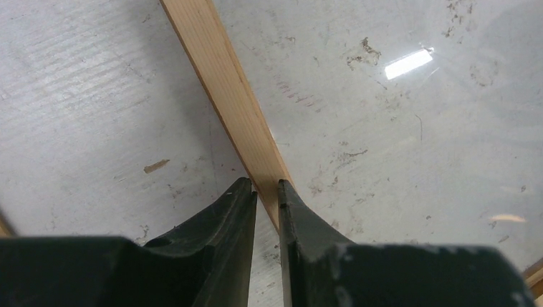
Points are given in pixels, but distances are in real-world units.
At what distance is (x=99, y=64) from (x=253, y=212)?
93mm

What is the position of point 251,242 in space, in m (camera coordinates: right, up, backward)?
(-0.009, -0.039, -0.136)

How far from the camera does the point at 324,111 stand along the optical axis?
0.558ft

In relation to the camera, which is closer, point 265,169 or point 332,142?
point 265,169

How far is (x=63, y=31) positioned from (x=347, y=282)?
144mm

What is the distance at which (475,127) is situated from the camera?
0.684 ft

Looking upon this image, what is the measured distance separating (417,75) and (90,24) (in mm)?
170

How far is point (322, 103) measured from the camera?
0.17 m

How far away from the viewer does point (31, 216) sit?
140mm

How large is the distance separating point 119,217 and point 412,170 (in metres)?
0.18

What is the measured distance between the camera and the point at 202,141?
0.506ft

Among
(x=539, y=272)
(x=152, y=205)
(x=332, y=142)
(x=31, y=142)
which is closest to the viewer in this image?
(x=31, y=142)

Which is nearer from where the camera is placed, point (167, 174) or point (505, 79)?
point (167, 174)

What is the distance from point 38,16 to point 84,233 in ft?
0.32

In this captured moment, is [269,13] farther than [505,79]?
No

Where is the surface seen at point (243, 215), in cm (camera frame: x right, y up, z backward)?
(-1.0, -2.1, -10.7)

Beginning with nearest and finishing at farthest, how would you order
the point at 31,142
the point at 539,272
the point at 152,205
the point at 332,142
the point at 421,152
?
the point at 31,142 < the point at 152,205 < the point at 332,142 < the point at 421,152 < the point at 539,272

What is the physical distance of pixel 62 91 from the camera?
0.13 m

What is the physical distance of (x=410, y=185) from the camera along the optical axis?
20.5 centimetres

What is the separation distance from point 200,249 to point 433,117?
18.0cm

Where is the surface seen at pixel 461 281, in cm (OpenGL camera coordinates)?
(1.9, -1.3, -3.0)

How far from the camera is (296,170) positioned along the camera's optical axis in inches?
6.90

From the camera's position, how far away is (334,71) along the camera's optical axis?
0.542 feet
